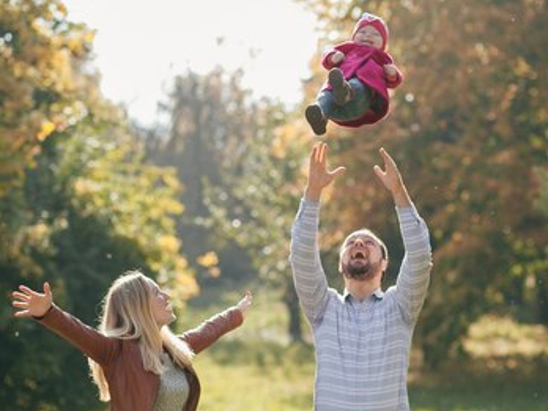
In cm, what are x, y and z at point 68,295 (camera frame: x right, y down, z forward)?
(-345, 151, 1943)

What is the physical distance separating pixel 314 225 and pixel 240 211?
47028mm

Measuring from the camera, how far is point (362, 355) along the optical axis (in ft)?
19.3

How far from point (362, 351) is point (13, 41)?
13.1 m

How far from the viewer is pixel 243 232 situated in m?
45.9

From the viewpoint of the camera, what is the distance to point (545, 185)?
1790cm

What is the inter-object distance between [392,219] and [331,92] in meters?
20.0

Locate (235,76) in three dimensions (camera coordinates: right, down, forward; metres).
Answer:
(-2.43, -8.17, 72.05)

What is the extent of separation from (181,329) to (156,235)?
3.69 m

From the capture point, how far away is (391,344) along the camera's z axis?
5872mm

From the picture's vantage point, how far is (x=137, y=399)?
6136mm

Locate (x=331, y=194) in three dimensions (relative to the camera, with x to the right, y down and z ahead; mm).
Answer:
(1311, -251, 25938)

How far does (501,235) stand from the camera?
24266mm

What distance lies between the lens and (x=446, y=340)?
26134mm

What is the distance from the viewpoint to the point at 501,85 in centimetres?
2330

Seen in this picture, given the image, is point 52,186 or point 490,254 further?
point 490,254

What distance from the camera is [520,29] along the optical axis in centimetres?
2194

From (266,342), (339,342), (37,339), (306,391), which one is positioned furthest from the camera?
(266,342)

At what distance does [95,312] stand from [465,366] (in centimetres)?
1296

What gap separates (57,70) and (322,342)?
1332cm

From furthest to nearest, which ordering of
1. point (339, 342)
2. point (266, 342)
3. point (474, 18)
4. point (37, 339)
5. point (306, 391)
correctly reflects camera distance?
point (266, 342), point (306, 391), point (474, 18), point (37, 339), point (339, 342)

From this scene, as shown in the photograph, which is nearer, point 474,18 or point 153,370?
point 153,370

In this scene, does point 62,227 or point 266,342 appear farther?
point 266,342
